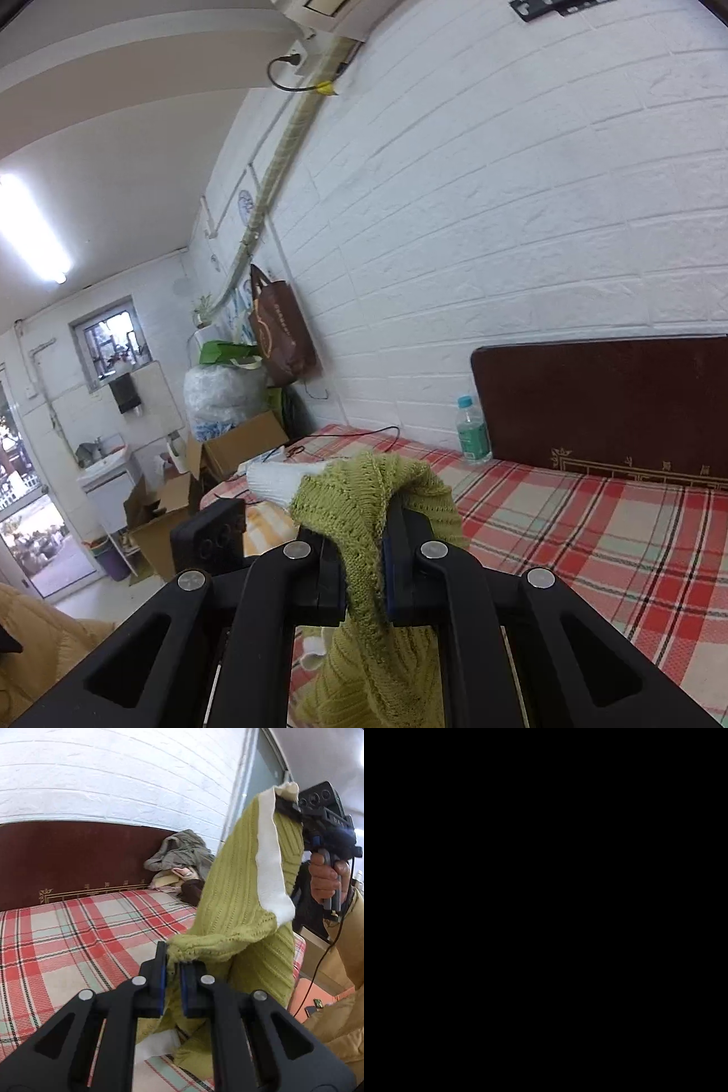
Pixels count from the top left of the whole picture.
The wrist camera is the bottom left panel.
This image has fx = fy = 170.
[request] Checking: how far is the plaid bed @ (47, 935) from my camera right now in inches? Leave out the unit.
[reply] 12.1
[request] Less than 31 in between the lens and the spot at (141, 947)?
[reply] Yep
[request] depth from camera for the spot at (107, 786)
Measure in inches. Leave out the unit.
[reply] 16.2
[request] Would the headboard @ (66, 859) be farther from the viewpoint than the spot at (93, 858)?
[reply] Nope
